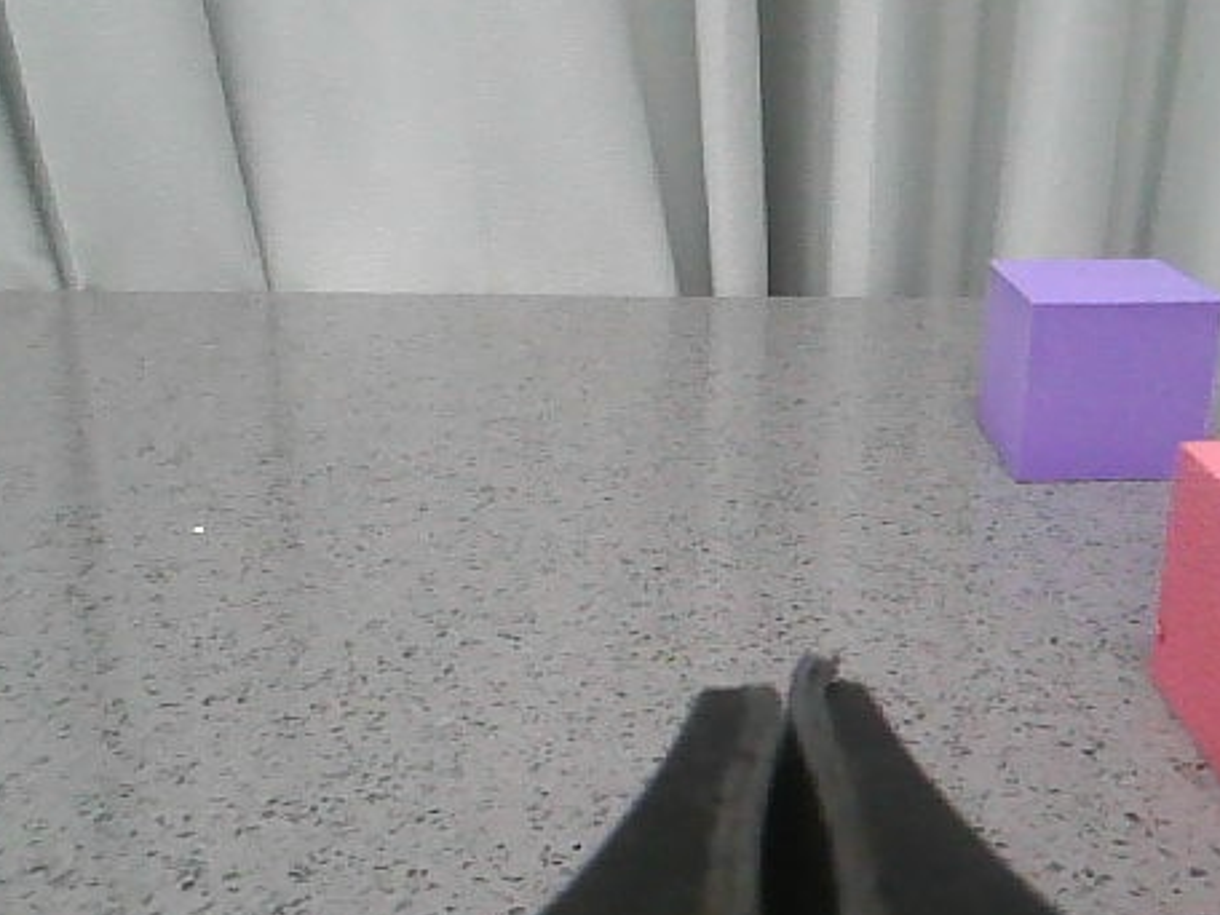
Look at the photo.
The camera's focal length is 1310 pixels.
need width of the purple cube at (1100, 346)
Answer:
about 3.0 inches
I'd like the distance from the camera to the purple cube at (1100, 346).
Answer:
about 16.1 inches
